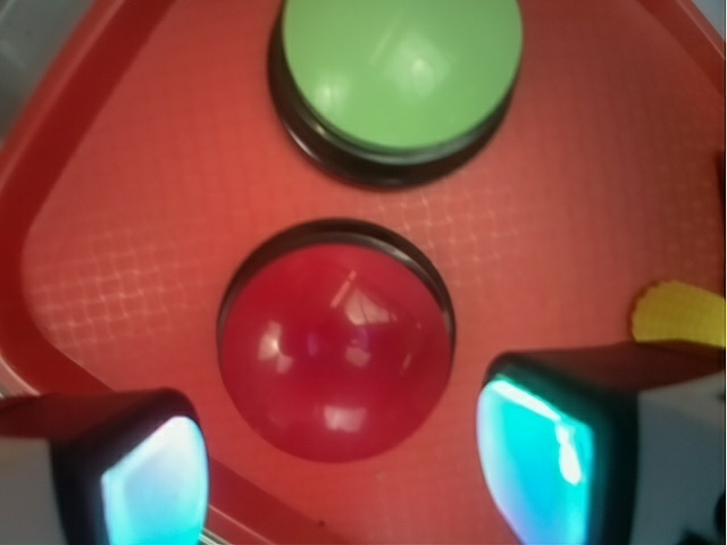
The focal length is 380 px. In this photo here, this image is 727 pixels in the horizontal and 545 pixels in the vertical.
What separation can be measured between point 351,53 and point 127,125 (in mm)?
90

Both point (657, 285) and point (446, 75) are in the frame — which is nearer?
point (446, 75)

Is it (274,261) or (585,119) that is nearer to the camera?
(274,261)

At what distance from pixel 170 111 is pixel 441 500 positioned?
0.190 metres

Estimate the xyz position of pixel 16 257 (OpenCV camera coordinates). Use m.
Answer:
(-0.132, -0.008, 0.140)

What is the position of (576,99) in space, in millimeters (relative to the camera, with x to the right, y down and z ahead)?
(89, -68, 137)

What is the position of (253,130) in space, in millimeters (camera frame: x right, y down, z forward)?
(-34, -55, 137)

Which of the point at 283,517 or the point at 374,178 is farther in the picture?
the point at 283,517

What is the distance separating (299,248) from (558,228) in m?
0.101

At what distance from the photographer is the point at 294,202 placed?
0.140 meters

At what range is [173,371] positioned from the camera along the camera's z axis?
0.483ft

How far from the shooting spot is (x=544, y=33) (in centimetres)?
13.4

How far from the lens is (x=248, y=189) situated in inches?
5.48

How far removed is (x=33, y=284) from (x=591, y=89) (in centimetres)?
23.4

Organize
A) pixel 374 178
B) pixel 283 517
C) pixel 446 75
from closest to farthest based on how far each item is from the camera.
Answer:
1. pixel 446 75
2. pixel 374 178
3. pixel 283 517

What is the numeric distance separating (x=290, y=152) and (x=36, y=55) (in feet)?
0.369

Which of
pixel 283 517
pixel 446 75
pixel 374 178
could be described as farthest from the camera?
pixel 283 517

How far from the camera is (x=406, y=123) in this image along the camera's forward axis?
4.26 inches

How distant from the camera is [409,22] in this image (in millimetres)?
105

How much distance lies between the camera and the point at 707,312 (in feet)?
0.388

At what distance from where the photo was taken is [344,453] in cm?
11.7

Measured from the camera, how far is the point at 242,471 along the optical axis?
153 millimetres

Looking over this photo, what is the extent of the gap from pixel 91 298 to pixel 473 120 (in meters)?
0.152
